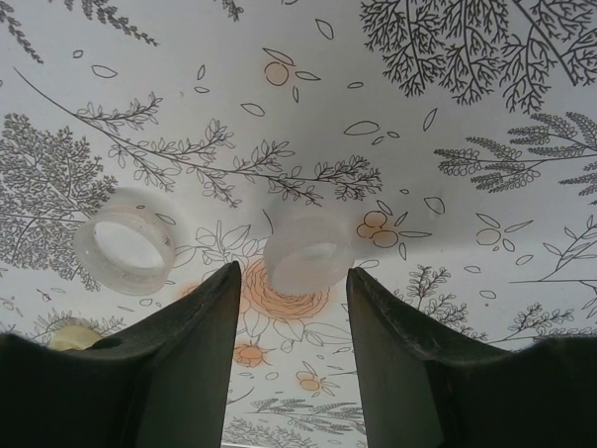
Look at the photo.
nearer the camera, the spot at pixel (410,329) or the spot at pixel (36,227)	spot at pixel (410,329)
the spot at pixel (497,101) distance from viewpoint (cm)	11.5
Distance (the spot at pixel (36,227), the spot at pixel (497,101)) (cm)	19.4
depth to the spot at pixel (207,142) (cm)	13.8
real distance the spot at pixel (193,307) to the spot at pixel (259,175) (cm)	6.0
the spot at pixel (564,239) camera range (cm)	13.8
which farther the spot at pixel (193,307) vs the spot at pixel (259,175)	spot at pixel (259,175)
